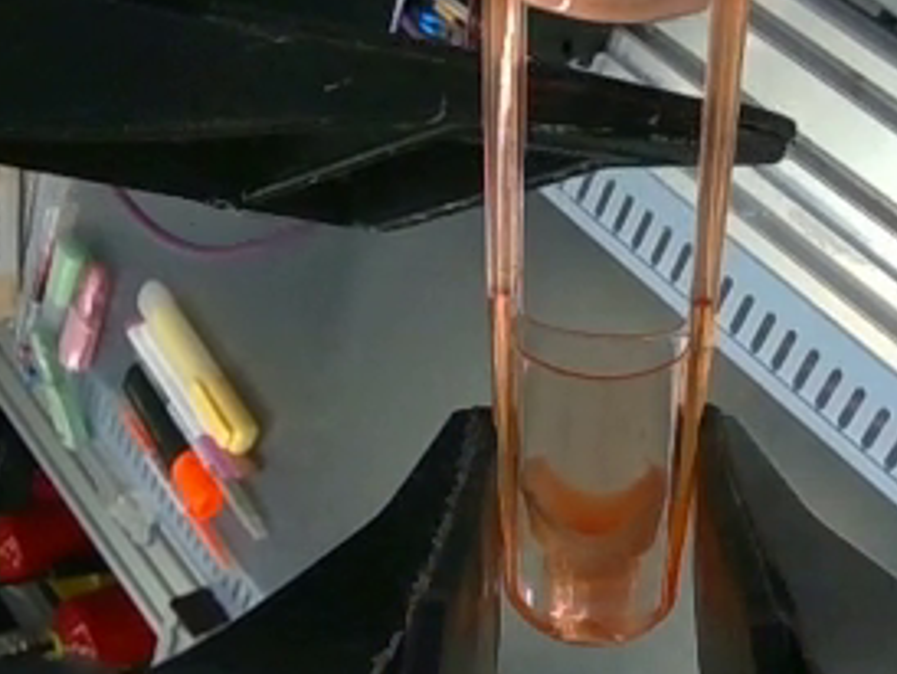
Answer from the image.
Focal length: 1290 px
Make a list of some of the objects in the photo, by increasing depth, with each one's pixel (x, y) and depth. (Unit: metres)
- clear plastic container: [590, 557]; 0.144 m
- yellow highlighter: [224, 413]; 0.691 m
- orange marker: [148, 420]; 0.764 m
- green plastic object: [70, 260]; 0.795 m
- pink highlighter: [83, 328]; 0.796 m
- green plastic object: [60, 397]; 0.841 m

